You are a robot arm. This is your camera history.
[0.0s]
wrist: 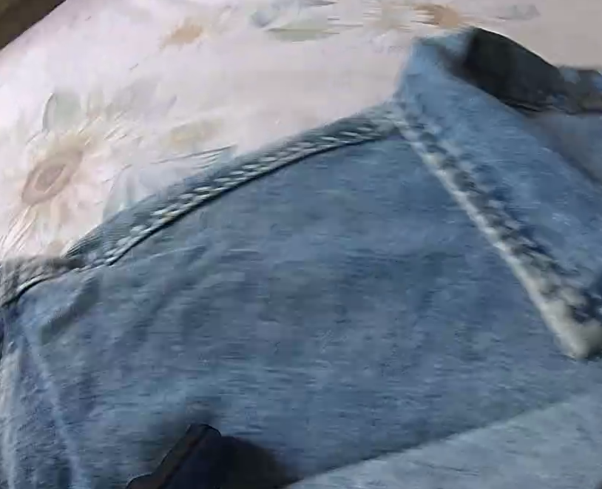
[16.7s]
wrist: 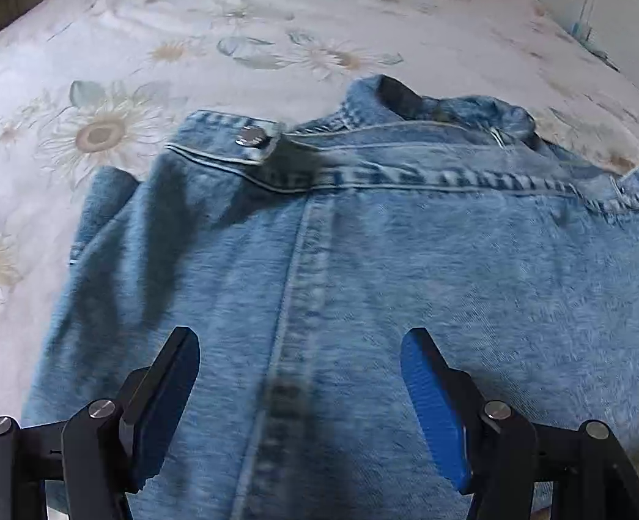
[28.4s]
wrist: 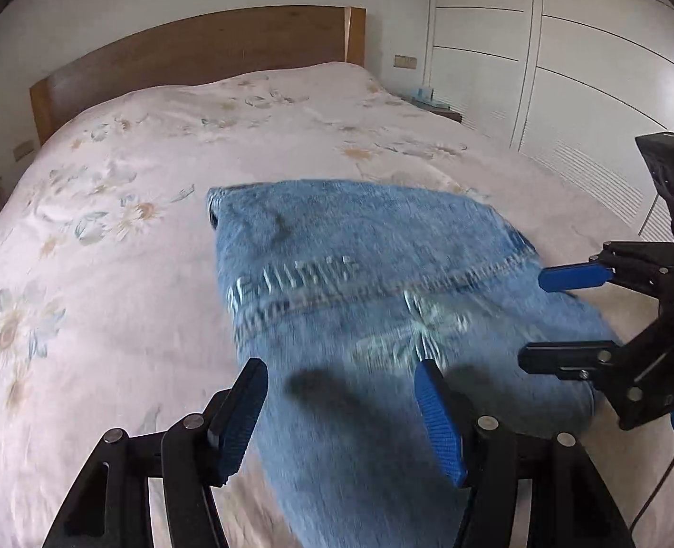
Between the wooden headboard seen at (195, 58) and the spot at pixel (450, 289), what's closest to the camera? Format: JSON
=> {"answer": "spot at pixel (450, 289)"}
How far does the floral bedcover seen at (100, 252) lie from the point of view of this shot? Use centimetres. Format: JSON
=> {"answer_cm": 29.0}
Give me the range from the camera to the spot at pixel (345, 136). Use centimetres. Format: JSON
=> {"answer_cm": 57.3}
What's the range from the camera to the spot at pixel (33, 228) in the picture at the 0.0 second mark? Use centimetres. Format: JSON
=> {"answer_cm": 21.4}
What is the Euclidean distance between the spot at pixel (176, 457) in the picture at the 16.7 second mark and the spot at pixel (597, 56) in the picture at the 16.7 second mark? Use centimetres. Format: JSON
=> {"answer_cm": 201.4}
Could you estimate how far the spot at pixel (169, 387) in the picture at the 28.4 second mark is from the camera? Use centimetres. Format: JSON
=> {"answer_cm": 17.1}
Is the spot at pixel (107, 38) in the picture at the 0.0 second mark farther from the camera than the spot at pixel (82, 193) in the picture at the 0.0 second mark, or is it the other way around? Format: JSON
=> {"answer": "spot at pixel (107, 38) in the picture at the 0.0 second mark"}
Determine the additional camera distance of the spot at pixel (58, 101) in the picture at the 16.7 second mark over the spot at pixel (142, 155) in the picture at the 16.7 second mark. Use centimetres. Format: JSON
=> {"answer_cm": 4.9}
